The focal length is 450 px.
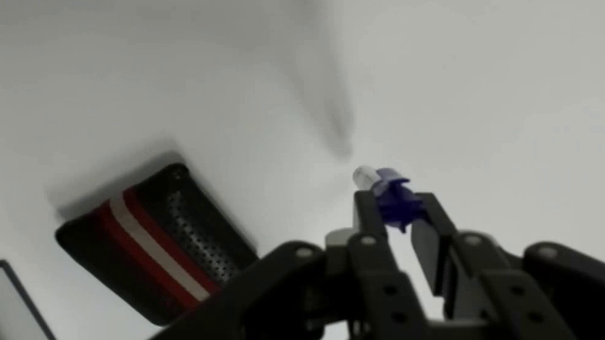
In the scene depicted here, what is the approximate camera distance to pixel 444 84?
0.941ft

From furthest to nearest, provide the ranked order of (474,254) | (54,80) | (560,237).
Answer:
(560,237), (54,80), (474,254)

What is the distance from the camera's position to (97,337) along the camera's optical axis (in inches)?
14.15

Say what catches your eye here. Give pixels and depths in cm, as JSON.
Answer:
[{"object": "blue cap", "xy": [399, 204], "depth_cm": 16.4}]

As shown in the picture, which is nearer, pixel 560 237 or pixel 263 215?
pixel 263 215

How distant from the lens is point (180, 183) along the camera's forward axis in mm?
278

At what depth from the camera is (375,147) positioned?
0.997 ft

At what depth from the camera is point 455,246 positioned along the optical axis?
4.96 inches

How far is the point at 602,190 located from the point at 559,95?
4.22 inches

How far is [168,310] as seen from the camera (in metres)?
0.323

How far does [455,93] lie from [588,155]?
0.128m

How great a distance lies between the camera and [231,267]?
1.040 feet

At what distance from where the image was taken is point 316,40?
26.1 centimetres

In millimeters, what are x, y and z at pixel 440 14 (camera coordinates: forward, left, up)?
(263, -81, 92)

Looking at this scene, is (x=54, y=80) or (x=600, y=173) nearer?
(x=54, y=80)

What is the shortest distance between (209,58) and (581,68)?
0.789 feet

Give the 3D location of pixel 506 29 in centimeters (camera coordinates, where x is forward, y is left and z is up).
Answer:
(27.3, -12.5, 8.6)

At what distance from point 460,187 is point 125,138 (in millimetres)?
234
